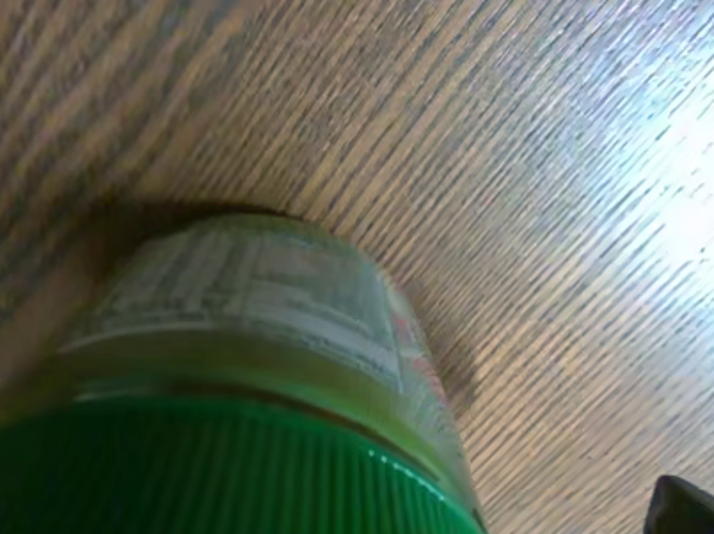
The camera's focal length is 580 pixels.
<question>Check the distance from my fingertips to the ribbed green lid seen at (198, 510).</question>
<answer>5.2 cm</answer>
